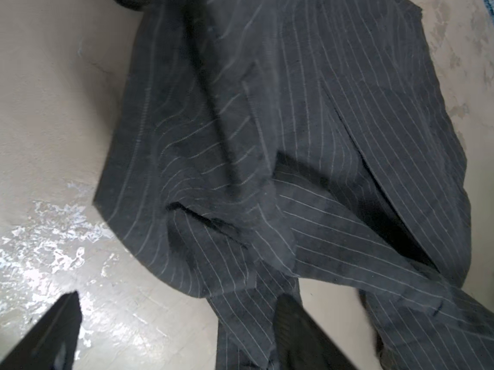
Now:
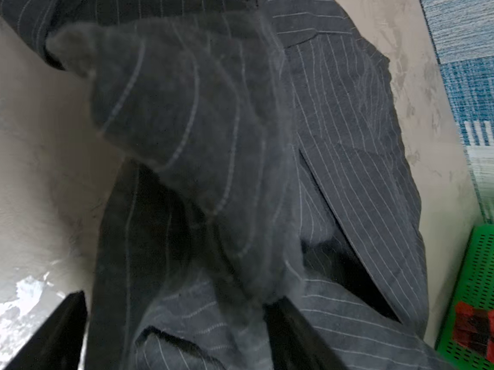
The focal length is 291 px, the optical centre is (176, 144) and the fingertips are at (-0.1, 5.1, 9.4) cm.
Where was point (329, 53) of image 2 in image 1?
out of view
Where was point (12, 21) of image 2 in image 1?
out of view
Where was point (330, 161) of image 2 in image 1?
[352, 96]
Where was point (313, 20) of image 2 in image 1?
out of view
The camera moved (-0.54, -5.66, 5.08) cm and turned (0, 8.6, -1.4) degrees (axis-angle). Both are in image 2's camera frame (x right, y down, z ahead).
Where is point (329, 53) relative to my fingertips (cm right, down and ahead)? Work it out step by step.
Match in image 1: out of view, so can't triangulate
Depth by eye ≈ 27.3 cm
Right of the camera ≈ 14.5 cm
Down from the camera ≈ -8.1 cm
Offset = (right, down, depth) - fingertips = (14.5, -8.1, 27.3) - (-0.1, 5.1, 9.4) = (14.6, -13.2, 17.9) cm
Is that point where the fingertips would close? no
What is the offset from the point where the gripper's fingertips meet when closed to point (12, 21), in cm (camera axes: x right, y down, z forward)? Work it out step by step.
Match in image 1: out of view, so can't triangulate
Depth by eye ≈ 15.2 cm
Right of the camera ≈ -8.6 cm
Down from the camera ≈ -6.0 cm
Offset = (right, down, depth) - fingertips = (-8.6, -6.0, 15.2) - (-0.1, 5.1, 9.4) = (-8.5, -11.1, 5.8) cm
Is that point where the fingertips would close? no
